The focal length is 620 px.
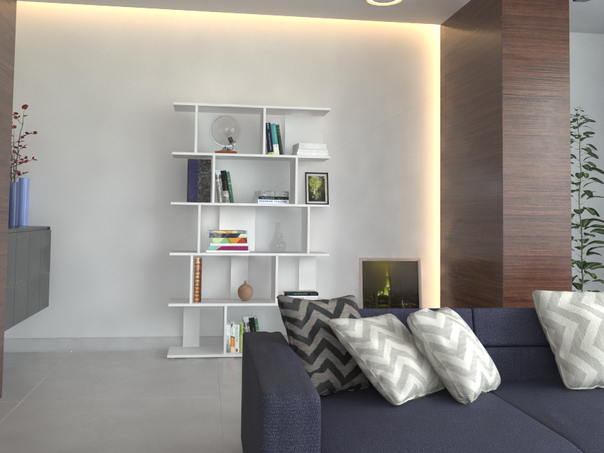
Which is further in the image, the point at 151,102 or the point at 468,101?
the point at 151,102

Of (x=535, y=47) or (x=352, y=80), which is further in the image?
(x=352, y=80)

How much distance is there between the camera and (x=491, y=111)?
13.2 feet

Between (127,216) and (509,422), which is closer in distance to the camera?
(509,422)

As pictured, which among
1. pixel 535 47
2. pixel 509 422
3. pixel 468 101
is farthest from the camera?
pixel 468 101

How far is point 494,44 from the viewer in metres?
3.96

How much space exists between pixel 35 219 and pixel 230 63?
187 centimetres

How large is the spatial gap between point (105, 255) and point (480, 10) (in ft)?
10.5

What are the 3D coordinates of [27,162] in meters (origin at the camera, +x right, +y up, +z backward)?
(-2.03, 0.47, -4.55)

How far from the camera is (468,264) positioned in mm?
4381

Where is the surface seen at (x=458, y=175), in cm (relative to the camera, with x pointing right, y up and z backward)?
(114, 37, -454)

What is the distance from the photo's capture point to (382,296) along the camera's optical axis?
4.94 metres

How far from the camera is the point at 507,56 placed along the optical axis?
3869 mm

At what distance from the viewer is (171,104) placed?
470 cm

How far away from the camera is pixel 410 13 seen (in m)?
4.61

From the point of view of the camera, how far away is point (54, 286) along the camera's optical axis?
460cm

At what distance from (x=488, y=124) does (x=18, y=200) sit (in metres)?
3.27

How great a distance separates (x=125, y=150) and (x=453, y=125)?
2467mm

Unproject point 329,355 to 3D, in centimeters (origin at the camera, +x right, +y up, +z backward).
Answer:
(11, -50, -248)

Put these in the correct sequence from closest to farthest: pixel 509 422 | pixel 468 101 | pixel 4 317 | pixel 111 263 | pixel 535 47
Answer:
pixel 509 422 → pixel 4 317 → pixel 535 47 → pixel 468 101 → pixel 111 263

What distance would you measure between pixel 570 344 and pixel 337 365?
100cm

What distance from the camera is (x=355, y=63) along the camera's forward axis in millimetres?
4913

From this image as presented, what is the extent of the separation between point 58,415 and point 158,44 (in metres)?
2.79
